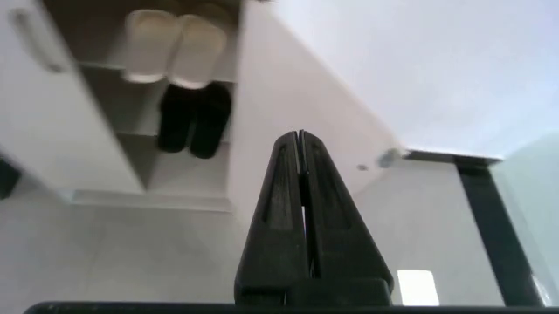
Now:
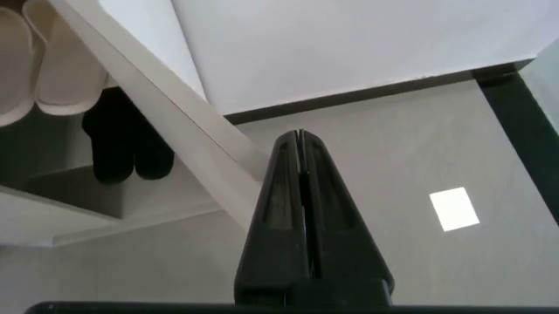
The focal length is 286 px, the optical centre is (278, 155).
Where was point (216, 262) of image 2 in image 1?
[208, 255]
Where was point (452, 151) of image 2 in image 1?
[427, 216]
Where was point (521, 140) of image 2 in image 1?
[483, 223]
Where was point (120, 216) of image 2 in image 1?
[147, 188]
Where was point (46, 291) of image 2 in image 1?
[51, 241]
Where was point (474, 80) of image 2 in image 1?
[454, 165]
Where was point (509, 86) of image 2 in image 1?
[480, 178]
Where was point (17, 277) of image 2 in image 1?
[29, 222]
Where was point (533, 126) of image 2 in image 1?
[494, 214]
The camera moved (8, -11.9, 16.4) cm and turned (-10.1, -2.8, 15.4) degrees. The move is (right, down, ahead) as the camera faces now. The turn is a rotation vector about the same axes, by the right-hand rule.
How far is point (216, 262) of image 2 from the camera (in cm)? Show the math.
Match in image 1: (208, 255)
Lens distortion: small
Corrected for the turn = (208, 255) rotated by (10.1, 2.8, -15.4) degrees = (246, 213)
Disparity in y = 213 - 262 = -49 px
Pixels from centre = 213 - 155 = 58 px
Depth = (focal length * move down - pixels from centre * move ahead) / disparity = (286 * (-11.9) - 58 * 16.4) / (-49) = (-3403.4 - 951.2) / (-49) = -4354.6 / (-49) = 88.9 cm
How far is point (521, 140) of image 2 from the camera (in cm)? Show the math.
Match in image 1: (483, 223)
Lens distortion: small
Corrected for the turn = (483, 223) rotated by (10.1, 2.8, -15.4) degrees = (507, 114)
Disparity in y = 114 - 140 = -26 px
Pixels from centre = 114 - 155 = -41 px
Depth = (focal length * move down - pixels from centre * move ahead) / disparity = (286 * (-11.9) - (-41) * 16.4) / (-26) = (-3403.4 - (-672.4)) / (-26) = -2731 / (-26) = 105.0 cm
